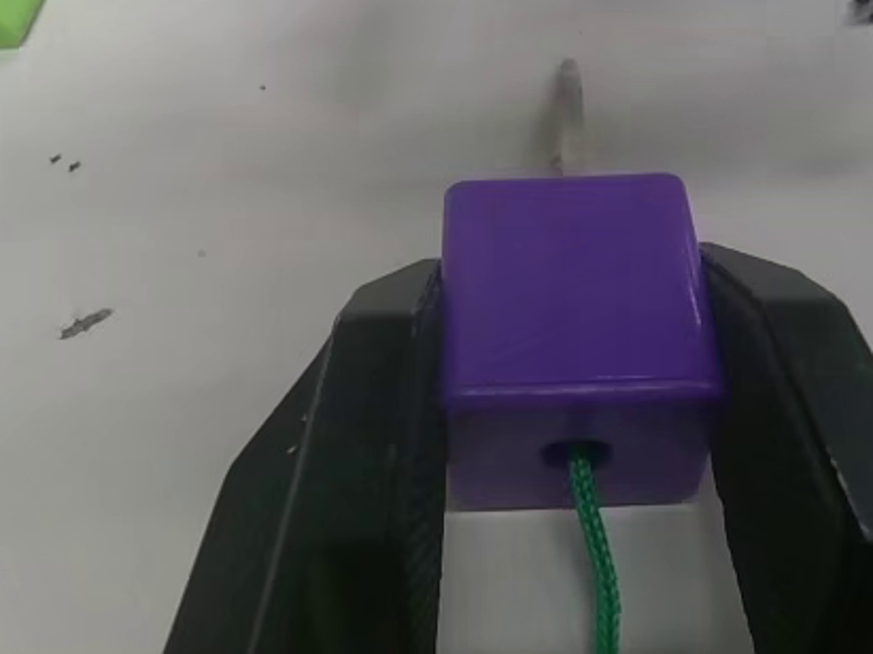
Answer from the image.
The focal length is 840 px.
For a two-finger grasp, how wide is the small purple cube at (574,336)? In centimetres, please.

Close to 2.7 cm.

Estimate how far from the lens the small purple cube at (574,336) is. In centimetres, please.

It's about 8.4 cm away.

